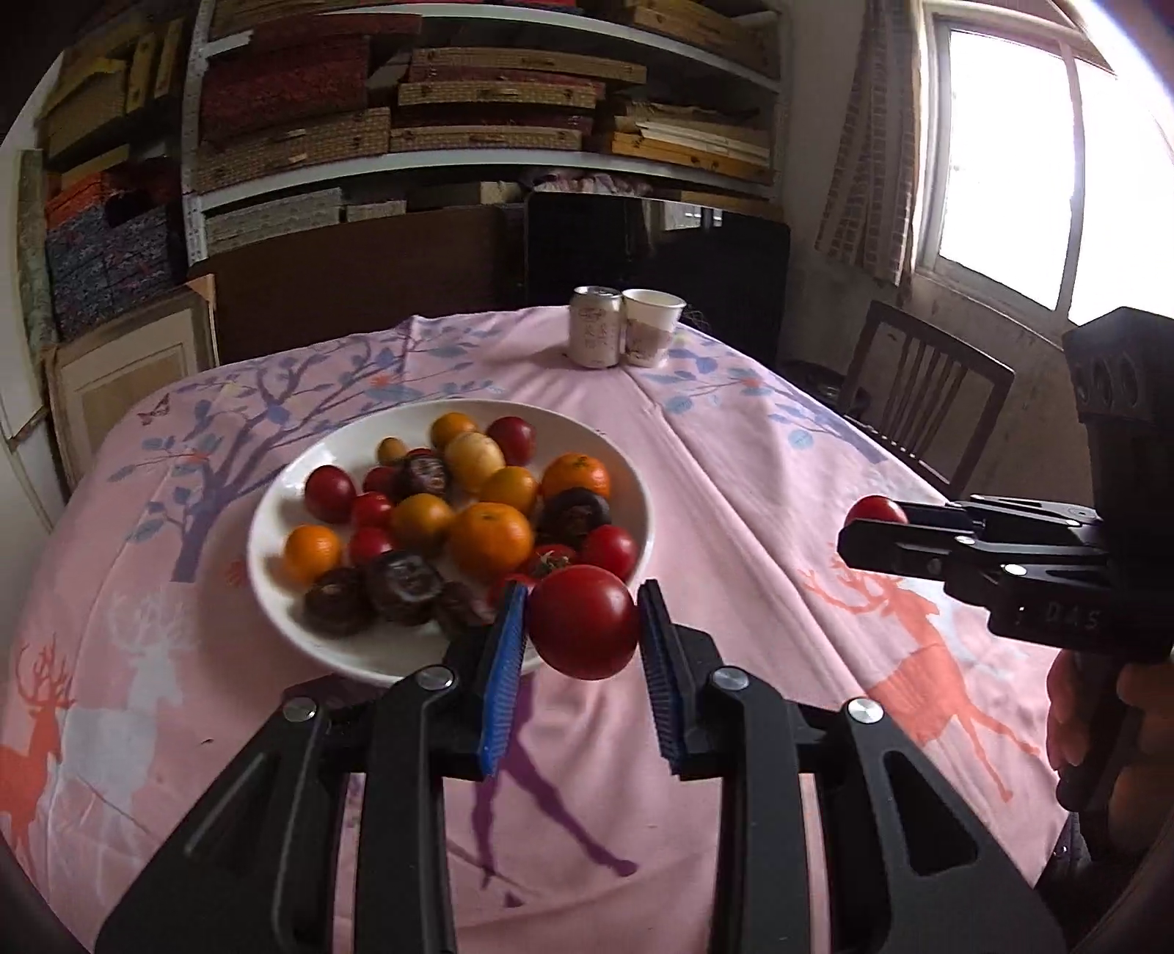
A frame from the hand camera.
* **the can @ (593, 346) z distance from camera:** 50.9 centimetres
* **the can @ (593, 346) breadth:** 6.1 centimetres
